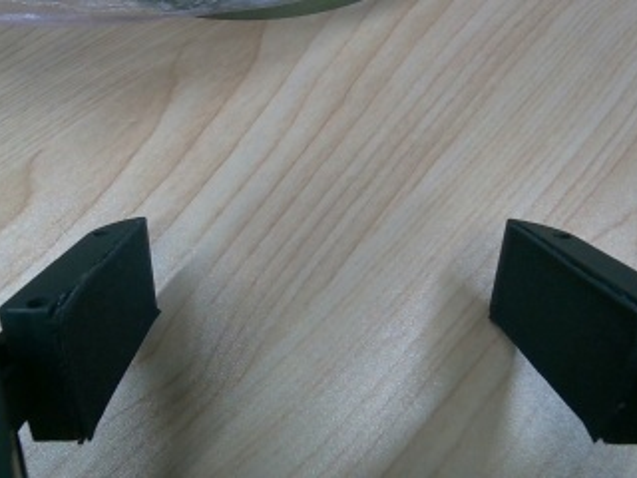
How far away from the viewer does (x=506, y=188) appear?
120 millimetres

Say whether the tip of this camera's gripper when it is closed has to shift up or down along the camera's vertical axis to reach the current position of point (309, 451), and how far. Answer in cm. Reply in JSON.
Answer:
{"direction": "down", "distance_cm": 3.6}

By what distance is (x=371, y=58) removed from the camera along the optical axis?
0.455ft

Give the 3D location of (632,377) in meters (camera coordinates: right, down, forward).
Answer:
(0.045, 0.020, 0.064)

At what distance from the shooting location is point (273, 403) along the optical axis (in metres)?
0.093

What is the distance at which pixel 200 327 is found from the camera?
0.099m

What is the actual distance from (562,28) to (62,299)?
0.169 metres

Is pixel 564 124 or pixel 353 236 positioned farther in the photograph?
pixel 564 124

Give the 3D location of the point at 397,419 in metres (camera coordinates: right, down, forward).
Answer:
(0.017, 0.038, 0.093)

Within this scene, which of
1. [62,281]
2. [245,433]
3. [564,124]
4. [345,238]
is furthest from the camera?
[564,124]

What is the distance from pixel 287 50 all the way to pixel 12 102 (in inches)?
3.39

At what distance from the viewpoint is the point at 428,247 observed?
0.111 meters

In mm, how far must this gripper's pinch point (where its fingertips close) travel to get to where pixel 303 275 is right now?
10

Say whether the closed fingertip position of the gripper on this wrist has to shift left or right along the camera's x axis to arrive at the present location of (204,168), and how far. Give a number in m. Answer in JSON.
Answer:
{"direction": "left", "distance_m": 0.033}

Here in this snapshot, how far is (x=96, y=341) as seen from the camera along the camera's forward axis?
67mm

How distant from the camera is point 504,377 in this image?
0.098m

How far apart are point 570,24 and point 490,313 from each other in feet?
0.361

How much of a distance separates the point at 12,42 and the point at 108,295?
117mm

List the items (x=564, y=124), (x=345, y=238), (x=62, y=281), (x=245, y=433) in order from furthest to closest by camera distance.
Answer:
(x=564, y=124), (x=345, y=238), (x=245, y=433), (x=62, y=281)

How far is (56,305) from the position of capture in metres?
0.059

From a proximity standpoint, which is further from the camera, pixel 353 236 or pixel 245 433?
pixel 353 236

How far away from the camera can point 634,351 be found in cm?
6.3

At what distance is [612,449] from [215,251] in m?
0.095

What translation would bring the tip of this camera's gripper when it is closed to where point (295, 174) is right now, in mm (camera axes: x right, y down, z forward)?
(-8, -25, 4)

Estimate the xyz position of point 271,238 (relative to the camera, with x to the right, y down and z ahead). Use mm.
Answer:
(-12, 0, 110)

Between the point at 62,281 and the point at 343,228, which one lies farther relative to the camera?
the point at 343,228

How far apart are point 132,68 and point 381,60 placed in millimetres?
79
